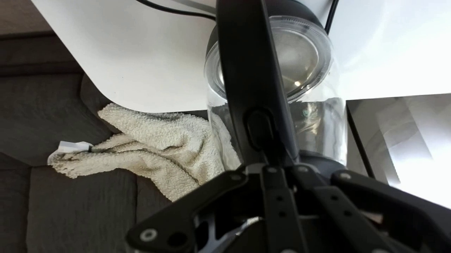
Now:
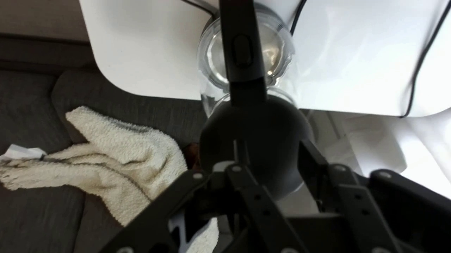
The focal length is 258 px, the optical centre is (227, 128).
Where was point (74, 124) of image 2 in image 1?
[108, 121]
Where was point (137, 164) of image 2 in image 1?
[176, 150]
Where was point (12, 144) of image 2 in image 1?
[61, 141]
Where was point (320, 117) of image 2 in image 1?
hidden
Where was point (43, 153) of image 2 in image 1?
[89, 145]
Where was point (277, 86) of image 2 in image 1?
[312, 98]
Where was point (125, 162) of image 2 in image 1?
[164, 148]
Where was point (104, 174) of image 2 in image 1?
[148, 158]
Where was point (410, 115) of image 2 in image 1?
out of view
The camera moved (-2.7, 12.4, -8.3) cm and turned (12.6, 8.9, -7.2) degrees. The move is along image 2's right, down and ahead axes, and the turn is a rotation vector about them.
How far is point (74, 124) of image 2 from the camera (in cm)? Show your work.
In image 1: (108, 121)
Lens distortion: small
Corrected for the turn = (108, 121) rotated by (-12.6, -8.9, 7.2) degrees = (52, 161)
Parallax in y = 161 - 124 = 37 px
Pixels from centre = 161 - 128 = 33 px
Depth = (focal length * move down - pixels from centre * move ahead) / parallax = (258 * 12.4 - 33 * (-8.3)) / 37 = (3199.2 - (-273.9)) / 37 = 3473.1 / 37 = 93.9 cm
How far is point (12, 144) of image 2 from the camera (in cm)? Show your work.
In image 1: (61, 141)
Lens distortion: small
Corrected for the turn = (61, 141) rotated by (-12.6, -8.9, 7.2) degrees = (-13, 177)
Parallax in y = 177 - 144 = 33 px
Pixels from centre = 177 - 128 = 49 px
Depth = (focal length * move down - pixels from centre * move ahead) / parallax = (258 * 12.4 - 49 * (-8.3)) / 33 = (3199.2 - (-406.7)) / 33 = 3605.9 / 33 = 109.3 cm
